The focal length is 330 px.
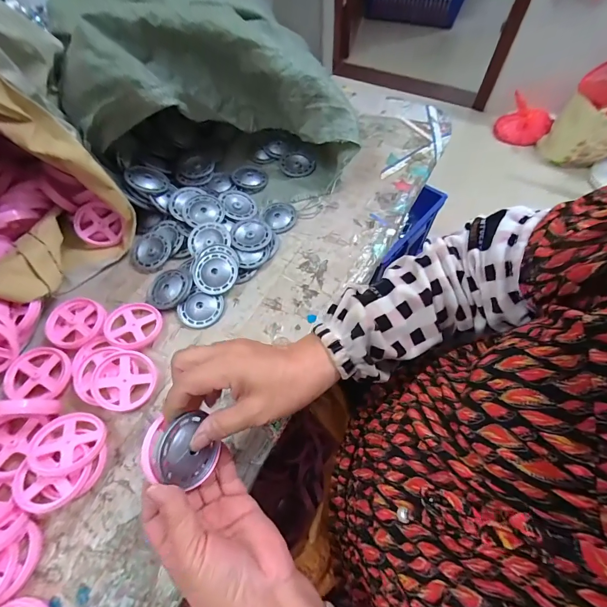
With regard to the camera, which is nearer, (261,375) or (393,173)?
(261,375)

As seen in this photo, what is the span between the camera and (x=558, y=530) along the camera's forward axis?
0.144 m

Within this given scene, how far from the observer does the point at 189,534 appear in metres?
0.227

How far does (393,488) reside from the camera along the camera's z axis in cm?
25.0

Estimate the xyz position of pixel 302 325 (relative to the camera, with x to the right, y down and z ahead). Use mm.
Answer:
(-1, 27, 408)

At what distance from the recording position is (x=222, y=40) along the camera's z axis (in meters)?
0.439

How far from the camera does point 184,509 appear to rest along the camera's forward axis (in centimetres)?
23.5

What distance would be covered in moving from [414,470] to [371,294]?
0.484ft

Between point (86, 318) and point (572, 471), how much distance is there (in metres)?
0.475

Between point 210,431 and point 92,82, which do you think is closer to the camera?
point 210,431

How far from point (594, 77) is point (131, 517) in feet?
7.942

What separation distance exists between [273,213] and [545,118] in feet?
7.151

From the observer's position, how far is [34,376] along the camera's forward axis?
372 millimetres

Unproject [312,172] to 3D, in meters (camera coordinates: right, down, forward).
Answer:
(0.015, -0.217, 0.545)

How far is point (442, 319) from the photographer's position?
1.026 feet

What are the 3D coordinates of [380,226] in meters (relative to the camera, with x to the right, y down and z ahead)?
(0.114, -0.114, 0.482)

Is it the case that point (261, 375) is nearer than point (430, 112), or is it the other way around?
point (261, 375)

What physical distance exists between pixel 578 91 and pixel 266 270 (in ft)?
6.850

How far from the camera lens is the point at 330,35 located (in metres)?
2.091

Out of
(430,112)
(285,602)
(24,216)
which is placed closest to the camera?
(285,602)

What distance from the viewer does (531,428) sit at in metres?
0.171

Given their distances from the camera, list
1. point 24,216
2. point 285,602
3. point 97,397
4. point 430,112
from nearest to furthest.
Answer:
point 285,602 → point 97,397 → point 24,216 → point 430,112

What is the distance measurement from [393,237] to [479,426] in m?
0.320
